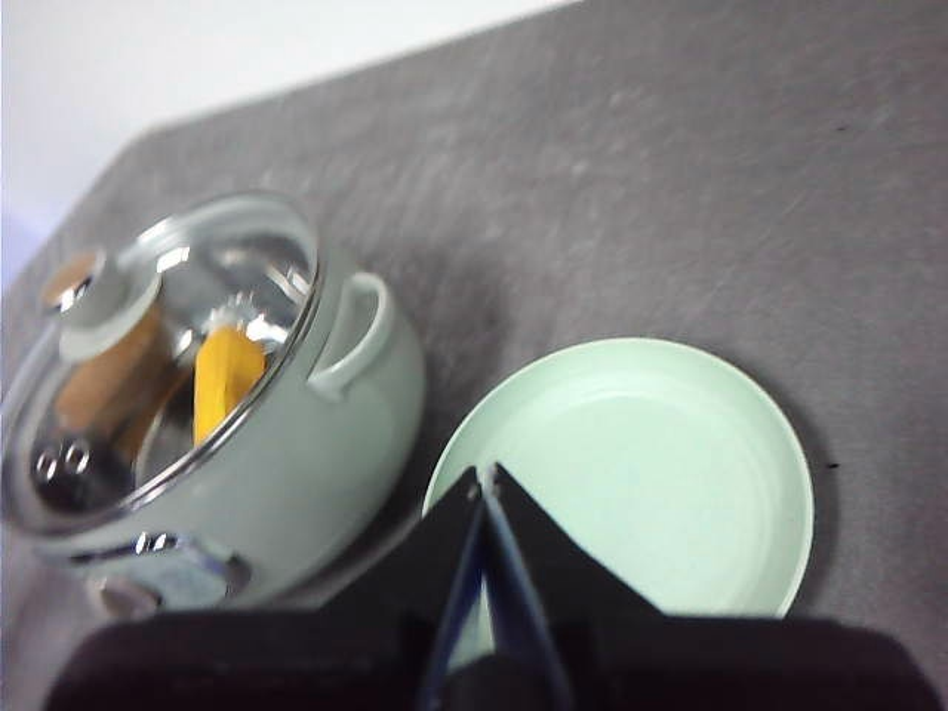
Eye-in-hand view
Input: What is the projected distance from the fingertips to the plate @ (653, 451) along the approach direction, in centimetres?
Output: 20.4
Input: how much do we shift the wrist sideways to center the fingers on the plate
Answer in centimetres. Use signs: + is right.
Output: 9.2
Input: Fingertips to the lid @ (97, 408): how far, in centimetres?
Output: 40.9
